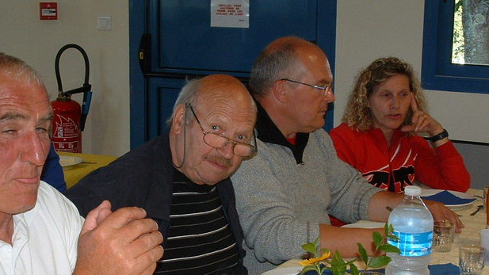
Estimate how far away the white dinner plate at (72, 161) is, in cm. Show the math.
Opposite edges: (59, 160), (82, 161)
True size ≈ 11.6 cm
Apparent size = sqrt((82 - 59)^2 + (161 - 160)^2) = 23 px
Focal length ≈ 770 px
Depth = focal length * true size / apparent size = 770 * 11.6 / 23 = 388.3 cm
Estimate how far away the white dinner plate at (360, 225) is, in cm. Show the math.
Opposite edges: (343, 225), (383, 227)
True size ≈ 13.9 cm
Apparent size = sqrt((383 - 343)^2 + (227 - 225)^2) = 40 px
Depth = focal length * true size / apparent size = 770 * 13.9 / 40 = 267.6 cm
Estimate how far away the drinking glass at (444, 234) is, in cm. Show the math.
Opposite edges: (444, 220), (444, 252)
True size ≈ 10.2 cm
Apparent size = 252 - 220 = 32 px
Depth = focal length * true size / apparent size = 770 * 10.2 / 32 = 245.4 cm
